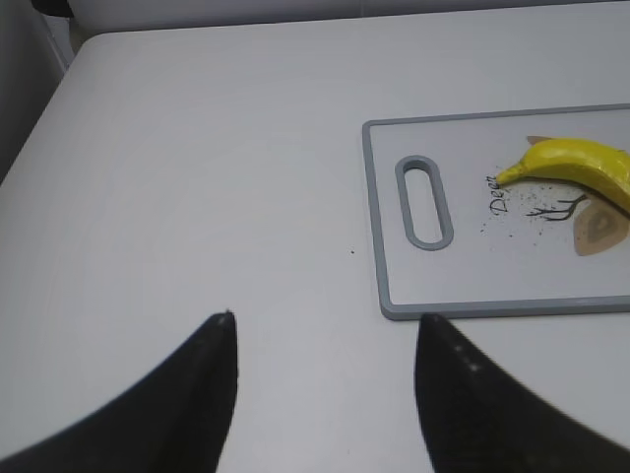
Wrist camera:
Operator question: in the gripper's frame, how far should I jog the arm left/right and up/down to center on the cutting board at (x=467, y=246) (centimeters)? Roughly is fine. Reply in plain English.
Go 12 cm to the right and 9 cm down.
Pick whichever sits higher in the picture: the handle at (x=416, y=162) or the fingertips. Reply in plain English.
The handle at (x=416, y=162) is higher in the picture.
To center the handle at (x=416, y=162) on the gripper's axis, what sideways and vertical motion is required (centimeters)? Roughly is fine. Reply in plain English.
To center the handle at (x=416, y=162) on the tool axis, the gripper moves 9 cm to the right and 4 cm down.
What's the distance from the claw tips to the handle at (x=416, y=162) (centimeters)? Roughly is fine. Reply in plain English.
The handle is 37 cm away.
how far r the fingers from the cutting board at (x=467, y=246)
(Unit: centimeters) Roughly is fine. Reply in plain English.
31 cm, roughly.
